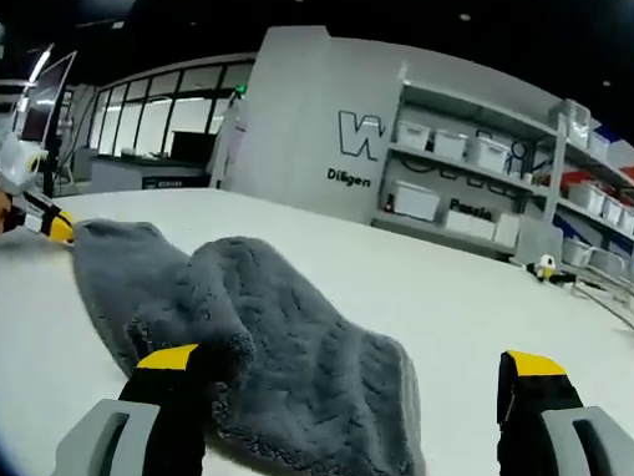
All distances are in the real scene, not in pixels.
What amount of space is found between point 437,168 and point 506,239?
3.204 ft

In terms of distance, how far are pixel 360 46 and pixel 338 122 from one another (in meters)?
0.970

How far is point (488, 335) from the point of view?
29.4 centimetres

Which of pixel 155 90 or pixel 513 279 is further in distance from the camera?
pixel 155 90

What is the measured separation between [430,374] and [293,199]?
269.1 centimetres

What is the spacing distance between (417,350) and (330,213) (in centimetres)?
255.1

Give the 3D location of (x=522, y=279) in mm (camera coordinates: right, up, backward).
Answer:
(636, -137, -635)

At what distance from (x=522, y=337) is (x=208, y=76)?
15.626ft

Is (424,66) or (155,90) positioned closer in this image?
(424,66)

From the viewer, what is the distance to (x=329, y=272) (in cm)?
44.5

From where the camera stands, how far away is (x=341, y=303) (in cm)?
34.0

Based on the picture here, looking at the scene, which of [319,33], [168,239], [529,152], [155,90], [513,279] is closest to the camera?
[168,239]

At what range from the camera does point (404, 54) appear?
2.250m

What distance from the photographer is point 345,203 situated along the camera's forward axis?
107.00 inches

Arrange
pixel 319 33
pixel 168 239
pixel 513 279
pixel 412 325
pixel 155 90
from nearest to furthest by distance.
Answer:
pixel 412 325 → pixel 168 239 → pixel 513 279 → pixel 319 33 → pixel 155 90

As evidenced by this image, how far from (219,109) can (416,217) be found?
3.295 meters

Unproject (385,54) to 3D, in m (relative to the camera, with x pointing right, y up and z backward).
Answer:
(0.689, 2.009, -2.299)

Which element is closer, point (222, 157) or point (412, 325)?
point (412, 325)

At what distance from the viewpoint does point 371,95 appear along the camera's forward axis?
2435 millimetres

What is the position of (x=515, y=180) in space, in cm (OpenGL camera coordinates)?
(156.7, 46.5, -163.9)

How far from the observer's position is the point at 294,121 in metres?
2.621

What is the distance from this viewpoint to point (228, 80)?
3.429m

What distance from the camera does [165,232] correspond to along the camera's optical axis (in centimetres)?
45.3
